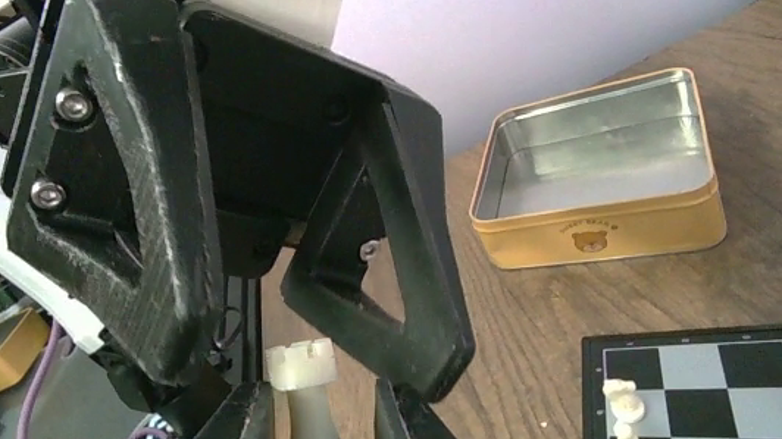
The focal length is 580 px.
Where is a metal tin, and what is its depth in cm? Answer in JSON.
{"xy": [600, 172], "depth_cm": 55.7}
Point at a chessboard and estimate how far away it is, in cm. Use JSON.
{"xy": [710, 385], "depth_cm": 33.0}
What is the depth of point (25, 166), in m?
0.120
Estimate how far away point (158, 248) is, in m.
0.083
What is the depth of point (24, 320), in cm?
82.0
